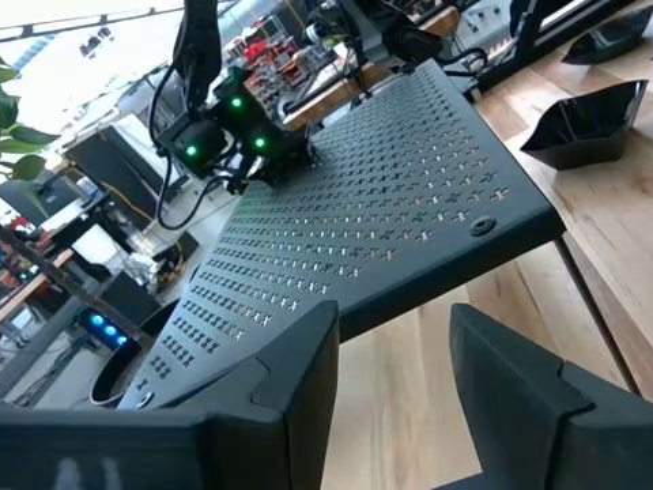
Quick one: depth of pixel (397, 178) (millimeters)? A rough figure will do. Digits only.
Answer: 239
Quick one: depth of pixel (641, 394) (millimeters)? A rough figure will do. Digits only.
Answer: 211
Quick one: depth of pixel (642, 136) (millimeters)? A rough figure will do. Digits only.
Answer: 358
